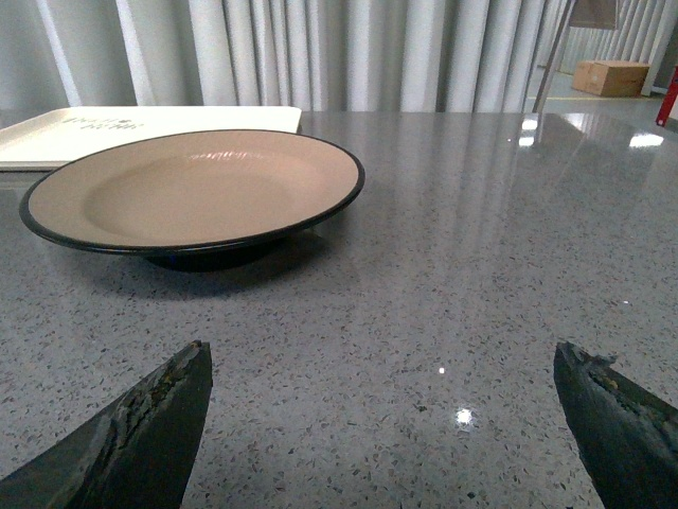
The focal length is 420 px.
### Based on this photo, what's the distance between pixel [178, 331] and pixel [433, 281], in cm? Roughly is fine.
About 16 cm.

### Quick one: pixel [377, 487] nearer the lens than pixel [178, 331]?
yes

### Compared with pixel [86, 308], is pixel [265, 22] closer to the camera?
no

### Can you tell how far pixel [181, 288] is from the camera, in cm? Roughly is fine.
It's 26 cm away.

### How far does pixel [433, 281] lie from the point of view of this shot, in cm? Roughly is fine.
It's about 27 cm away.

### How far into the scene is pixel [103, 230], counting from the camera, in cm? Roughly is fine.
25 cm, roughly.

### how far between pixel [181, 288] and pixel [265, 22]
[cm] Roughly is fine.
Roughly 53 cm in a straight line.

